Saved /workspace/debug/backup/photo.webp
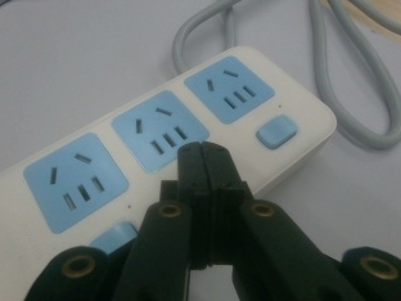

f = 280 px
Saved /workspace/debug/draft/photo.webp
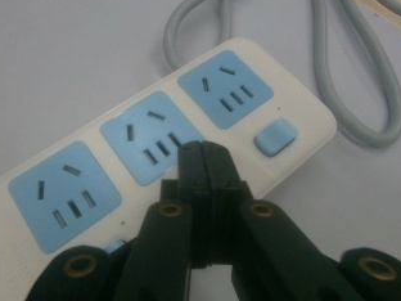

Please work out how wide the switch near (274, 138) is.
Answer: Probably around 0.4 inches.
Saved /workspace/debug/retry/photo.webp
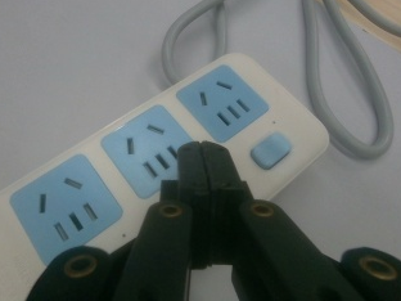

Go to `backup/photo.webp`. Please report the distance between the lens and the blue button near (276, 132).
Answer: That's 4.9 inches.
